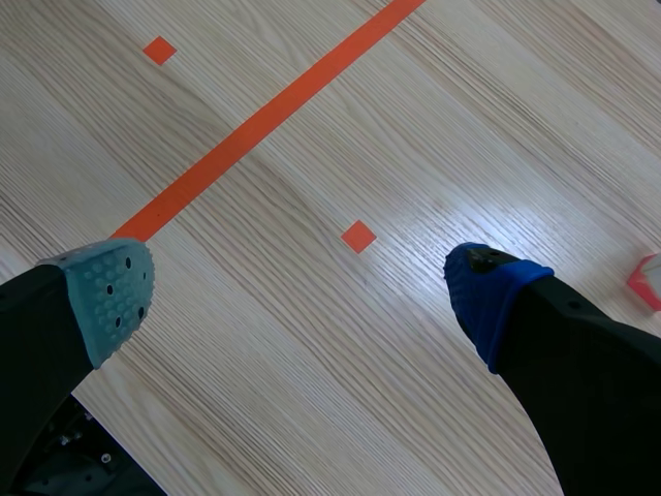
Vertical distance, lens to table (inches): 11.4
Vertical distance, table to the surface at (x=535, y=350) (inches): 8.2
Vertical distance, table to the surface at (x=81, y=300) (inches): 7.7
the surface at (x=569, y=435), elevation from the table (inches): 8.4
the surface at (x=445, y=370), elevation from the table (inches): 0.0
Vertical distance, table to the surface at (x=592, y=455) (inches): 8.6
